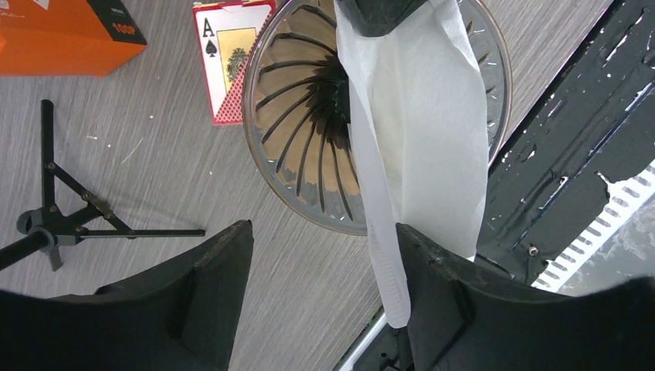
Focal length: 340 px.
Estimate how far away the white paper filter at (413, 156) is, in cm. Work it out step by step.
Actual span ≈ 4.8 cm
Endpoints: (357, 165), (486, 146)
Apparent span = √((486 − 357)² + (165 − 146)²) = 130 px
Depth = focal length × actual span / apparent span = 340 × 4.8 / 130 = 12.6 cm
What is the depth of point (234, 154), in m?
0.311
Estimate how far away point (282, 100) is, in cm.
14.3
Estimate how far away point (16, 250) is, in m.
0.251
